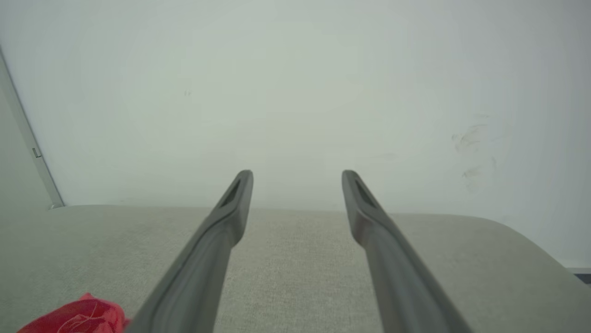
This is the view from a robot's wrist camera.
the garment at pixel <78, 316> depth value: 0.201 m
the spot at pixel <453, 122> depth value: 0.548 m
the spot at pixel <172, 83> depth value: 0.634 m
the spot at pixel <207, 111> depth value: 0.642 m
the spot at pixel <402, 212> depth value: 0.643 m
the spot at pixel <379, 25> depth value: 0.507 m
